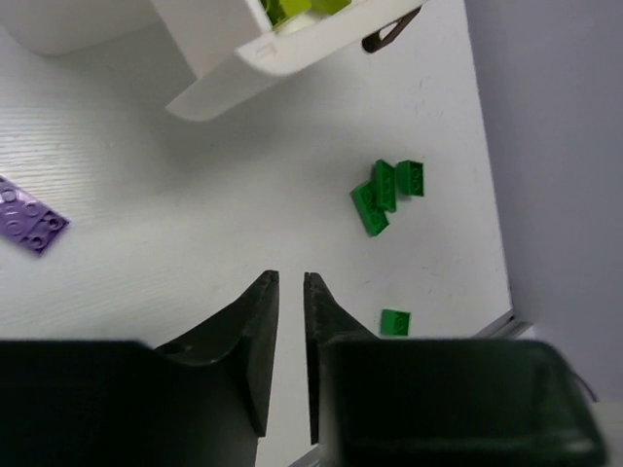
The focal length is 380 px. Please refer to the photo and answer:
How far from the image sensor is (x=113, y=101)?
0.315 meters

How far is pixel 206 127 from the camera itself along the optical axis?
1.190ft

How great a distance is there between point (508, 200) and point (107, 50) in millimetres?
691

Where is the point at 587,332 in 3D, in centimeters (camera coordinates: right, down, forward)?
(50.3, 16.9, 67.1)

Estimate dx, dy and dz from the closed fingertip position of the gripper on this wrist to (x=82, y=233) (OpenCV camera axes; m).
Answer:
(-0.169, -0.019, 0.149)

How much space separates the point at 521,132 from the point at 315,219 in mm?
477

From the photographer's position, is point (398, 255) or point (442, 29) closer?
point (398, 255)

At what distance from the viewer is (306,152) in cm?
43.2

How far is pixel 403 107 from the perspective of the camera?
0.537 m

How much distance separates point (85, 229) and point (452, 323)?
20.29 inches

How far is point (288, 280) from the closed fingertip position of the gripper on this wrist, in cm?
26.5

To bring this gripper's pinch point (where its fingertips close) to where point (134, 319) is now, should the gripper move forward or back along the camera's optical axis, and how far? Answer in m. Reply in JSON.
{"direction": "forward", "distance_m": 0.170}

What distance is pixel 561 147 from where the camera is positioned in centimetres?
63.7

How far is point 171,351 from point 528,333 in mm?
815

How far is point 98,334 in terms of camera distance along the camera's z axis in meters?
0.303

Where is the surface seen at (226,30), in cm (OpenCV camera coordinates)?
(-3.2, -8.4, 15.4)

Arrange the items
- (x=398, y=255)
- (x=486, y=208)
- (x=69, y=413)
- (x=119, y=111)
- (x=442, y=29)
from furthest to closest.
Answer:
(x=486, y=208)
(x=442, y=29)
(x=398, y=255)
(x=119, y=111)
(x=69, y=413)

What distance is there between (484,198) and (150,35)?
0.565 meters

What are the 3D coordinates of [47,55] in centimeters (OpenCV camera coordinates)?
(-19.6, -13.8, 28.8)

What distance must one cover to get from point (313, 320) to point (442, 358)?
0.063m

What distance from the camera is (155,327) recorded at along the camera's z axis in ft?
1.079

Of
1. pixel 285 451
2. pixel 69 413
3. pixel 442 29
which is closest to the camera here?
pixel 69 413

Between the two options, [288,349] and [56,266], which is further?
[288,349]

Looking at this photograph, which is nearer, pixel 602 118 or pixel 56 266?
pixel 56 266

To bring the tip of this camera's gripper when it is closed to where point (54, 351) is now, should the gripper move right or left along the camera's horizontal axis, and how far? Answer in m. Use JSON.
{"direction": "left", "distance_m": 0.017}

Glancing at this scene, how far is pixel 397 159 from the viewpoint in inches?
20.69

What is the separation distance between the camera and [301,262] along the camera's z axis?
423mm
